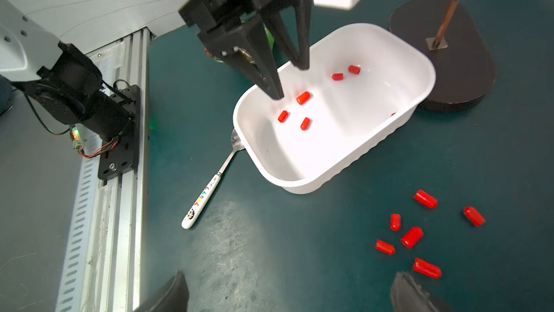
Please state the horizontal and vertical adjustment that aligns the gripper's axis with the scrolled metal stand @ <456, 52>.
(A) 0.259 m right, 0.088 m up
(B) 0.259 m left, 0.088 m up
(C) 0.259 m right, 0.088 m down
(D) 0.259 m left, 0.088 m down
(A) 0.259 m right, 0.088 m up
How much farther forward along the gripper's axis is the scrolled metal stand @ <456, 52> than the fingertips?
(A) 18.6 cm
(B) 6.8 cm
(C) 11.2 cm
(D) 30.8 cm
(D) 30.8 cm
